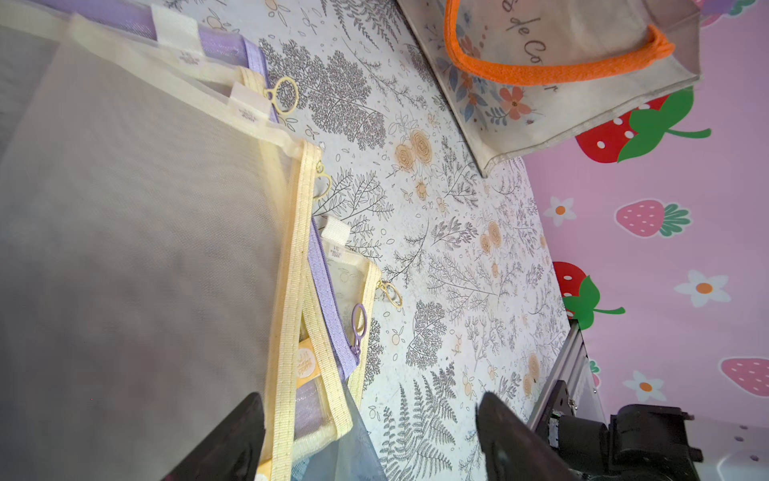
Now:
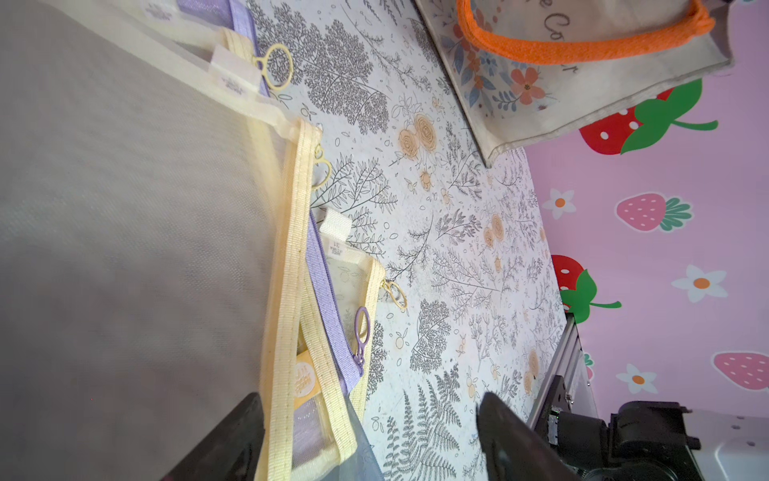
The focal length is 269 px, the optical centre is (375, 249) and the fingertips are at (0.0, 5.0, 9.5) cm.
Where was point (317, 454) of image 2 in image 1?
[316, 429]
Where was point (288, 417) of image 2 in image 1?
[291, 392]
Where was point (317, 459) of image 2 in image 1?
[317, 434]
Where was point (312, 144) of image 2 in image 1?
[314, 161]
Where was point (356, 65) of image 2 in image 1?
[355, 89]
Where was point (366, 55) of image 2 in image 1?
[365, 80]
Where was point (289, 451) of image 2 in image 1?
[291, 421]
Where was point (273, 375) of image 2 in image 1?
[279, 356]
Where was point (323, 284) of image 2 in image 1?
[323, 282]
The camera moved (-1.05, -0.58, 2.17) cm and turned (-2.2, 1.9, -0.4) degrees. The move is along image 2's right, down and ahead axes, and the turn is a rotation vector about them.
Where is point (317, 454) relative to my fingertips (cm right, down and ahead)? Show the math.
In image 1: (316, 429)
Lens distortion: small
Without the rotation = (316, 429) rotated by (2.2, -1.9, 0.4) degrees = (307, 415)
Disparity in y = 415 − 454 = -39 px
Pixels from centre = 415 − 249 = 166 px
Depth = (focal length × move down − pixels from centre × move ahead) ÷ disparity = (269 × (-0.58) − 166 × 2.17) ÷ (-39) = (-156.02 − 360.22) ÷ (-39) = -516.24 ÷ (-39) = 13.2 cm
Right of the camera ≈ -2.9 cm
Down from the camera ≈ 9.4 cm
From the fingertips = (right, down, depth) − fingertips = (-2.9, 9.4, 13.2) − (0.0, 5.0, 9.5) = (-2.9, 4.4, 3.7) cm
Between the fingers? no
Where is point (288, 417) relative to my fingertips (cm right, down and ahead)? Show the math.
In image 1: (291, 392)
Lens distortion: small
Without the rotation = (291, 392) rotated by (2.2, -1.9, 0.4) degrees = (282, 380)
Disparity in y = 380 − 417 = -37 px
Pixels from centre = 380 − 249 = 131 px
Depth = (focal length × move down − pixels from centre × move ahead) ÷ disparity = (269 × (-0.58) − 131 × 2.17) ÷ (-37) = (-156.02 − 284.27) ÷ (-37) = -440.29 ÷ (-37) = 11.9 cm
Right of the camera ≈ -3.8 cm
Down from the camera ≈ 7.0 cm
From the fingertips = (right, down, depth) − fingertips = (-3.8, 7.0, 11.9) − (0.0, 5.0, 9.5) = (-3.8, 2.0, 2.4) cm
Between the fingers? no
